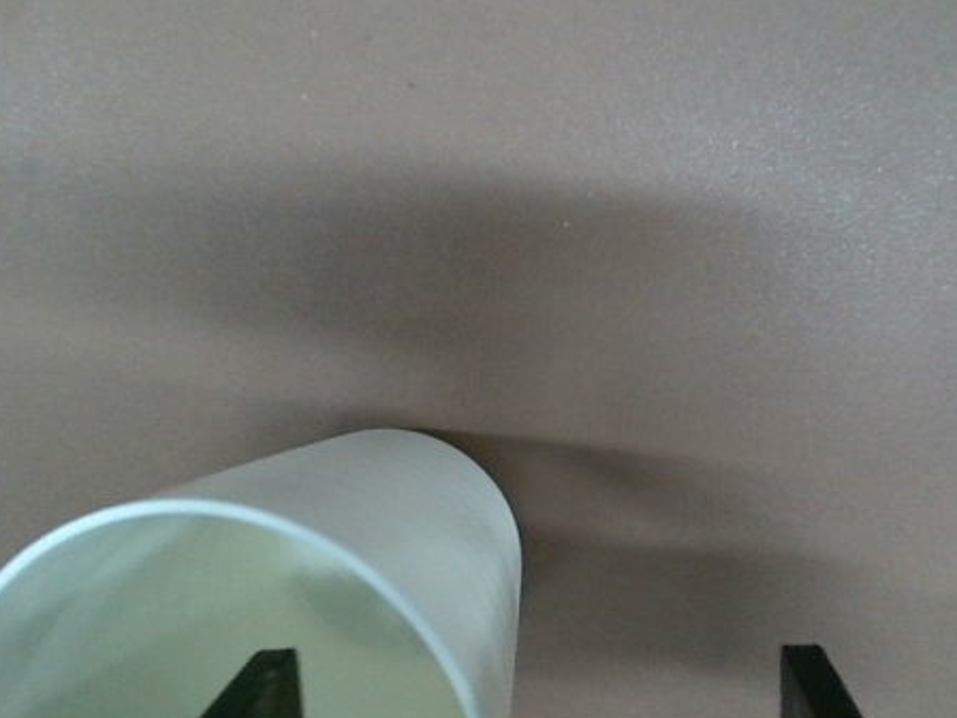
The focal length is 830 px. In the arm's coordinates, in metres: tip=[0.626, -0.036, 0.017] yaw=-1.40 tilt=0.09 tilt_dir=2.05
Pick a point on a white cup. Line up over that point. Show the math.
White cup: pixel (362, 552)
Where the gripper would land: (537, 659)
Error right in the image ≈ -0.013 m
Error up in the image ≈ 0.045 m
Image right, in the arm's axes = (cos(yaw), sin(yaw)) = (cos(-1.40), sin(-1.40)) = (0.170, -0.985)
Image up, in the arm's axes = (-sin(yaw), cos(yaw)) = (0.985, 0.170)
Move = error right * image right + error up * image up = -0.013 * (0.170, -0.985) + 0.045 * (0.985, 0.170) = (0.042, 0.020) m
Target = tip + move = (0.626, -0.036) + (0.042, 0.020) = (0.668, -0.016) m
Length of the move = sqrt(0.042^2 + 0.020^2) = 0.047 m
Already lined up (within 0.02 m)? 0.047 >= 0.02, so no
